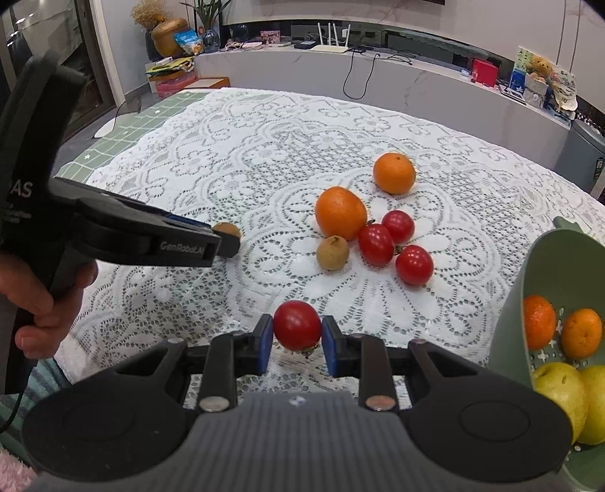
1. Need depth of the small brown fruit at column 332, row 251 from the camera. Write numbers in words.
nine inches
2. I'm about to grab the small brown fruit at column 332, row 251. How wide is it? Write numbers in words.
one inch
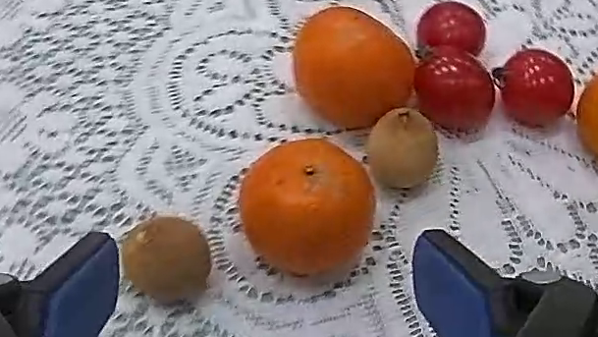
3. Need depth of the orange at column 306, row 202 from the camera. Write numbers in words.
eight inches
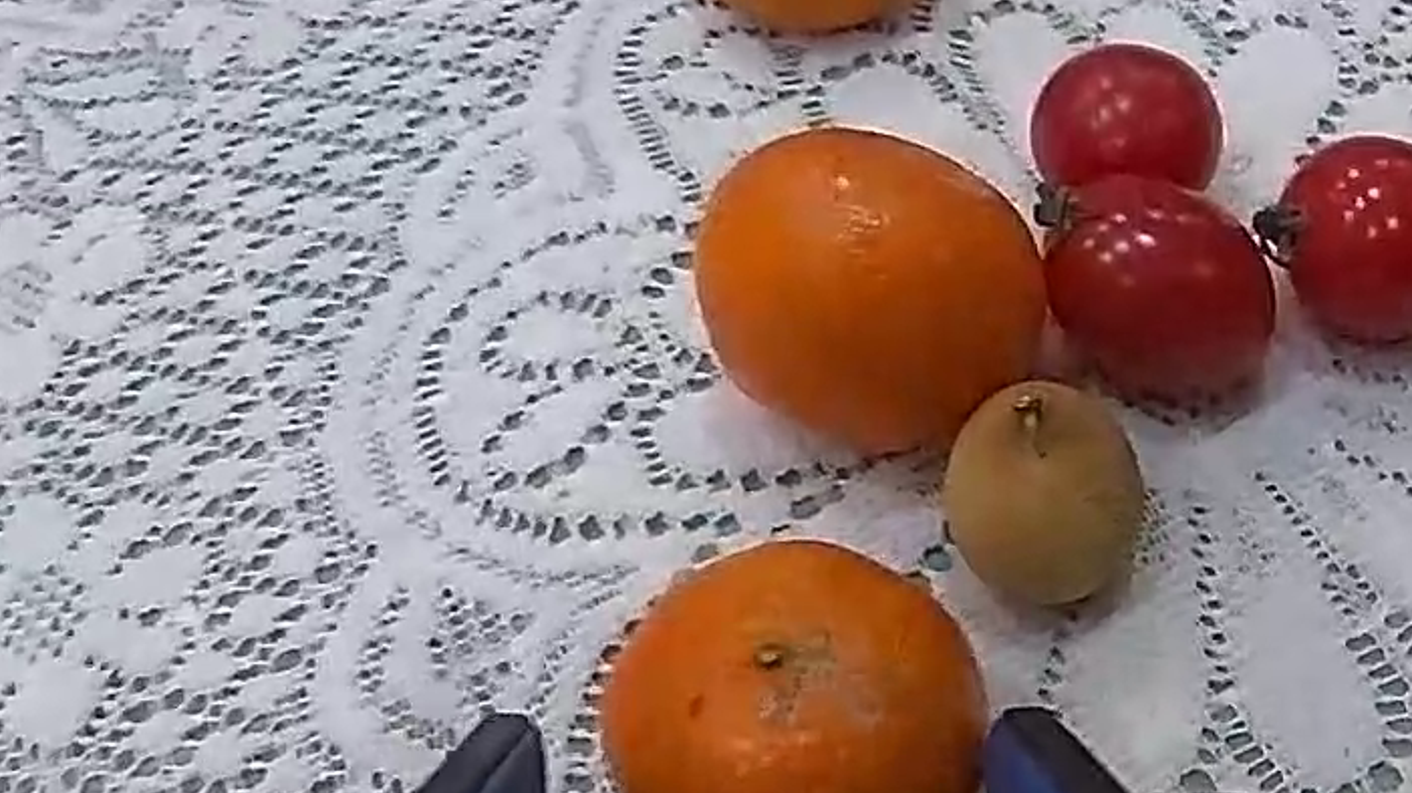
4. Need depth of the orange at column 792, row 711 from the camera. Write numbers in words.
six inches
